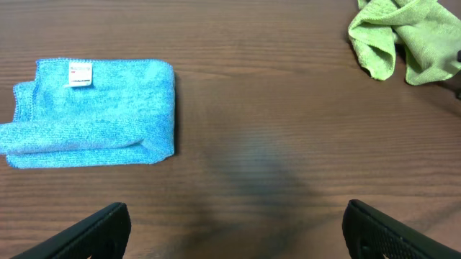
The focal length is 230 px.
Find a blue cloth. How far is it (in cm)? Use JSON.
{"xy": [99, 124], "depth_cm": 21.1}
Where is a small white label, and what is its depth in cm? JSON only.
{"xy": [81, 69], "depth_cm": 24.7}
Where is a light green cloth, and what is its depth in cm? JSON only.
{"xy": [426, 26], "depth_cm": 30.7}
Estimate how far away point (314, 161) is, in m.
0.232
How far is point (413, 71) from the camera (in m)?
0.303
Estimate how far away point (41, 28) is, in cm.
36.7
